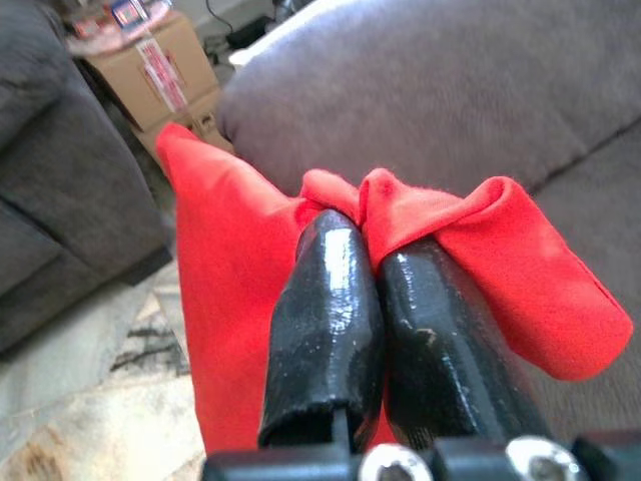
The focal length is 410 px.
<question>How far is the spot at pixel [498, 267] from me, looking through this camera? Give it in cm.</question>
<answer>7.3 cm</answer>
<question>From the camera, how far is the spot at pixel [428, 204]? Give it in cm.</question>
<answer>7.6 cm</answer>
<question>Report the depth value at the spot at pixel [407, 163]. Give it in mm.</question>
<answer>310 mm</answer>
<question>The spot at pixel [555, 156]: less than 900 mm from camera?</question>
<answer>Yes</answer>
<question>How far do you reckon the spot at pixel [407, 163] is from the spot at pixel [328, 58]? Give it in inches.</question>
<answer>4.4 in</answer>
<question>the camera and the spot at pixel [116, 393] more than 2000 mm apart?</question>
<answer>No</answer>
